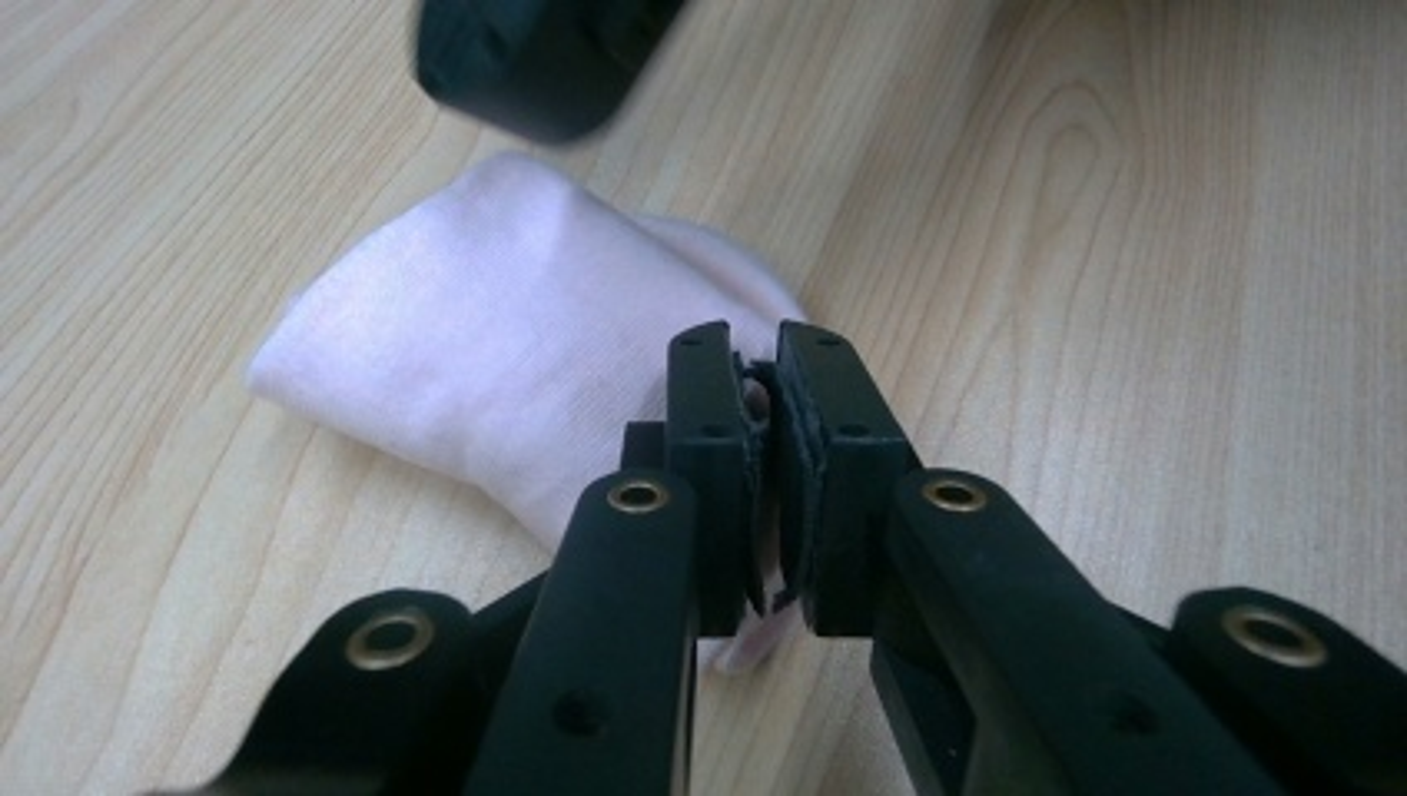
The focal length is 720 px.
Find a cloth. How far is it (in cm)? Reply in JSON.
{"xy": [472, 339], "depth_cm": 10.6}
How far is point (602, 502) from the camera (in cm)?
6.8
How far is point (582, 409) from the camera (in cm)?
10.0
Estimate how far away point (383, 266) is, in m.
0.11
